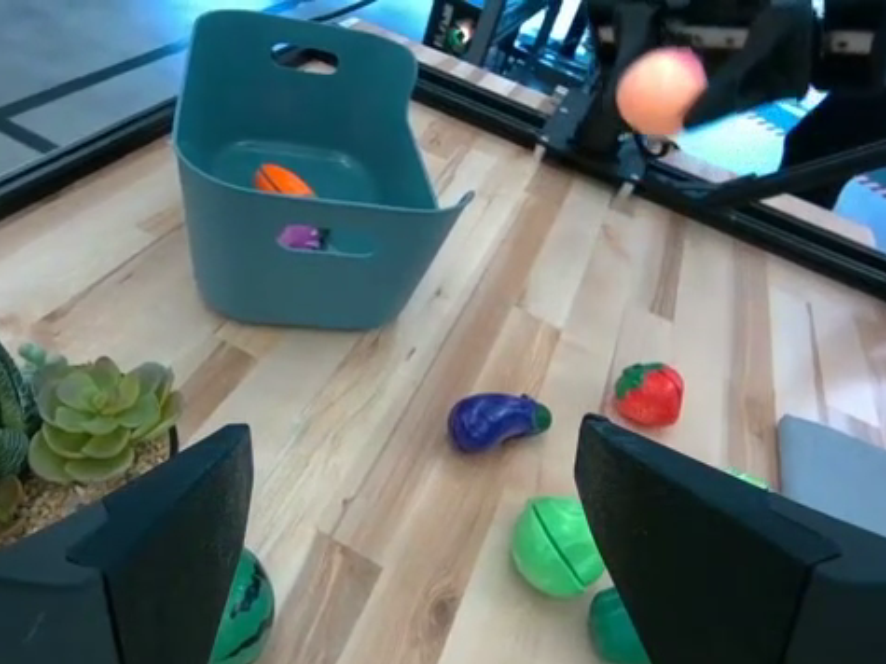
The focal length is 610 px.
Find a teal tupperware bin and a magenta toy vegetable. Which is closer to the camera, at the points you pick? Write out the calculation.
Teal tupperware bin: at (267, 112), depth ≈ 56.1 cm
Magenta toy vegetable: at (491, 418), depth ≈ 37.3 cm
Depths: 37.3 < 56.1
Closer: magenta toy vegetable
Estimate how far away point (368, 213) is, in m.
0.343
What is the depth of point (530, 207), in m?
0.623
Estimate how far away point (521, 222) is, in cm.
60.1
